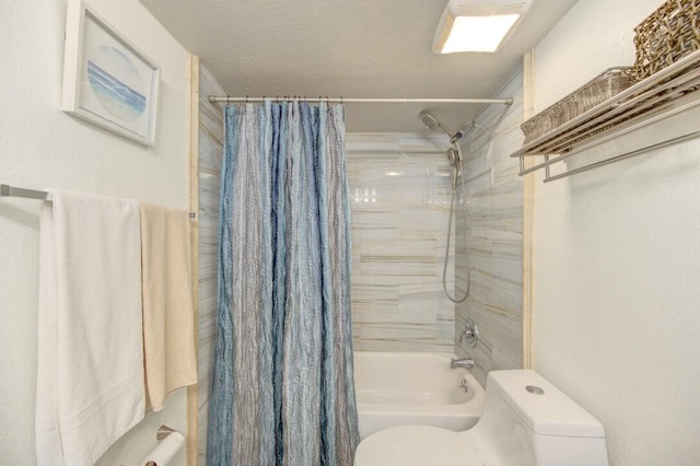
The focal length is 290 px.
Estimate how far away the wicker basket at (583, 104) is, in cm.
78.7
